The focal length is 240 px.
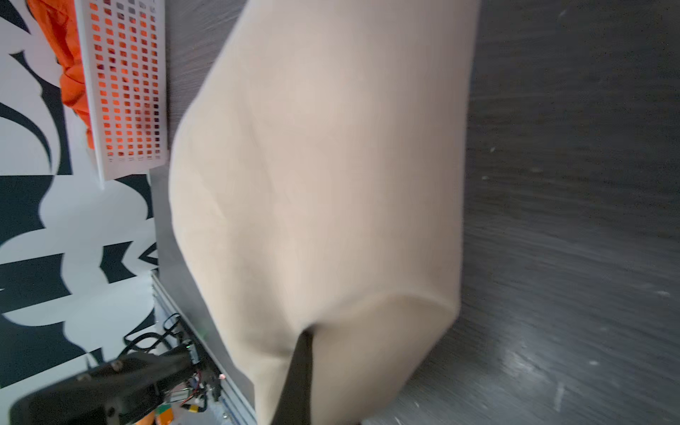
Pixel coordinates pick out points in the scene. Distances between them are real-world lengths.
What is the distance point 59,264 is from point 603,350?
84.4cm

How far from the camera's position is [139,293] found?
0.67 meters

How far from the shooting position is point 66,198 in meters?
0.52

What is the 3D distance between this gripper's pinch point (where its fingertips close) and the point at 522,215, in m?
0.12

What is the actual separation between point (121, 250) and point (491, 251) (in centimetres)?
78.9

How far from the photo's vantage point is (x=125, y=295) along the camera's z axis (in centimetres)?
64.6

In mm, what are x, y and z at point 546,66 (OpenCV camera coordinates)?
(102, -64, 110)

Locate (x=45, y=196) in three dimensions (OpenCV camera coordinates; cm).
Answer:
(-58.6, -3.6, 49.8)

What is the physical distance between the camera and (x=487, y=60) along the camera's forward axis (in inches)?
4.85

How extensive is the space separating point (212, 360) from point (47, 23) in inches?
23.37

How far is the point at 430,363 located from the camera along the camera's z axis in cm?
16.6

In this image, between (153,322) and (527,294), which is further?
(153,322)

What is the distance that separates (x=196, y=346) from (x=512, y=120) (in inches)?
22.89

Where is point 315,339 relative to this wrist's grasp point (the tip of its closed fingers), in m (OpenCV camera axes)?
(-0.003, -0.007, -0.005)

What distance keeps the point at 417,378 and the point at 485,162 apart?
14.8cm

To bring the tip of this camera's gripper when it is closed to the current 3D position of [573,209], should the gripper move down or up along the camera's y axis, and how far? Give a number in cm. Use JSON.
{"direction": "up", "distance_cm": 5.3}

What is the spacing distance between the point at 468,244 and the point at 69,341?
2.873ft

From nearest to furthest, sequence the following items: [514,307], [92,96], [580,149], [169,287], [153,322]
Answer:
1. [580,149]
2. [514,307]
3. [92,96]
4. [169,287]
5. [153,322]

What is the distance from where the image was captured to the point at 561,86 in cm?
10.8

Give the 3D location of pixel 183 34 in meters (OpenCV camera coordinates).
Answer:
(-0.206, -0.246, 0.348)

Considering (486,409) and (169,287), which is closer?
(486,409)

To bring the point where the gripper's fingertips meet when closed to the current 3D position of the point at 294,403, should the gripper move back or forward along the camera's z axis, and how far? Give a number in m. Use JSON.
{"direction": "back", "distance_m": 0.032}

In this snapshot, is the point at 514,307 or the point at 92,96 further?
the point at 92,96

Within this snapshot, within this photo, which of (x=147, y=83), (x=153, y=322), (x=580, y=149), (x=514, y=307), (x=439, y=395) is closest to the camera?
(x=580, y=149)

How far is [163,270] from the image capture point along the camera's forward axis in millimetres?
593

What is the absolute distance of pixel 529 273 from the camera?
0.406 feet

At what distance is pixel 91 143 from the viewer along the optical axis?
46.7 centimetres
